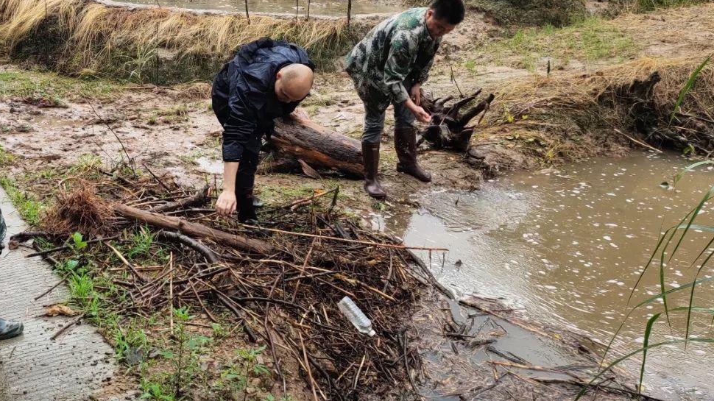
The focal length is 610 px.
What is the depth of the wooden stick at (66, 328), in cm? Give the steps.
Edge pixels: (50, 338), (84, 316)
True span ≈ 19.8 cm
Apparent span = √((84 - 50)² + (338 - 316)²) = 40 px
Depth = focal length × true span / apparent span = 610 × 19.8 / 40 = 301.9 cm
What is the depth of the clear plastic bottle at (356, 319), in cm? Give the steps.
Edge pixels: (340, 299), (373, 336)
True span ≈ 27.5 cm
Apparent span = √((373 - 340)² + (336 - 299)²) = 50 px
Depth = focal length × true span / apparent span = 610 × 27.5 / 50 = 335.5 cm
